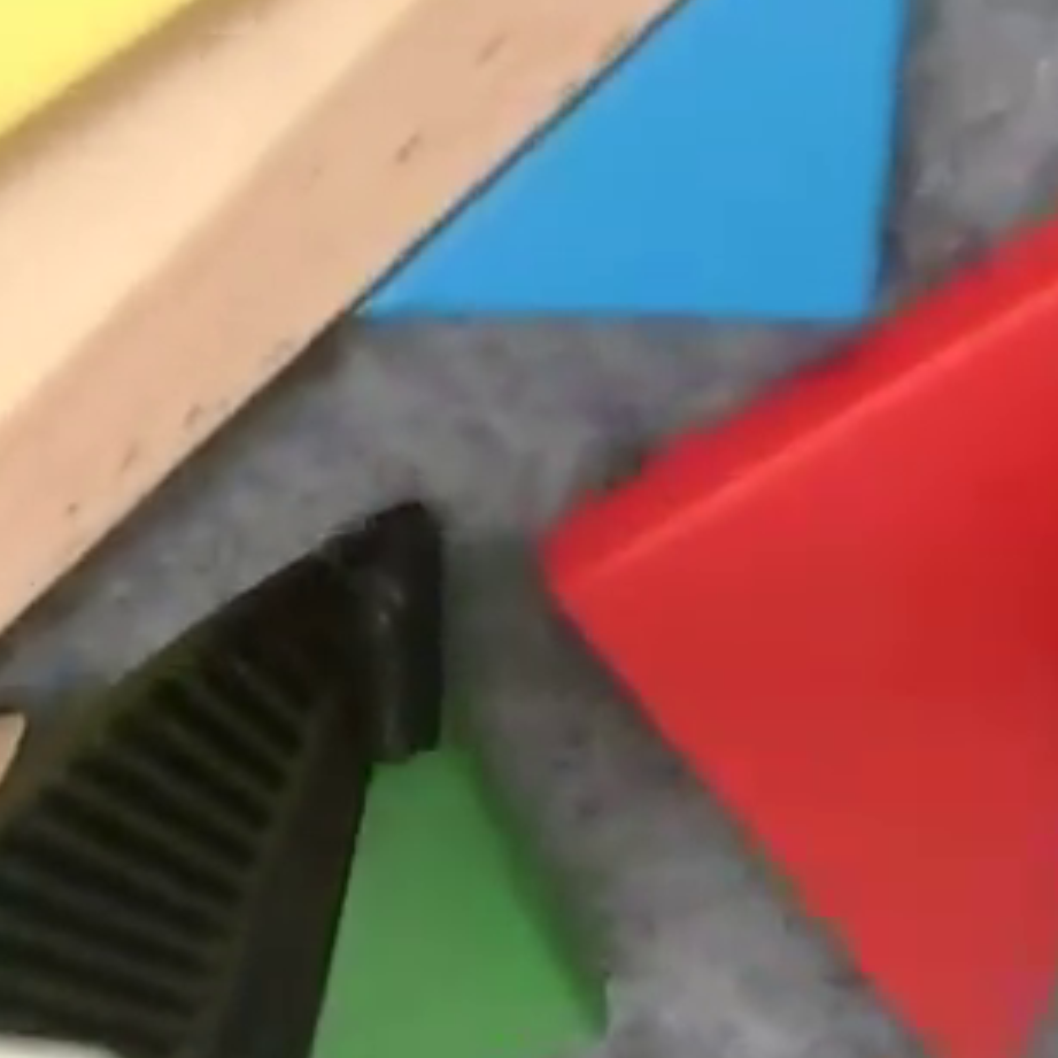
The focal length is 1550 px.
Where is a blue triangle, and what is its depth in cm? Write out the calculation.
Location: (711, 187)
Edge pixels: (641, 42), (874, 291)
Span in pixels = sqrt((874 - 641)**2 + (291 - 42)**2) = 341 px
Actual span ~ 2.2 cm
Distance = focal length * actual span / span in pixels = 1550 * 2.2 / 341 = 10.0 cm
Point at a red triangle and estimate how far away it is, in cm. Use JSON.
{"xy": [911, 594], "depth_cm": 10.8}
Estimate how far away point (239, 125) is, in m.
0.096
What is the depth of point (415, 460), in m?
0.112
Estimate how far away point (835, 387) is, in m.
0.105
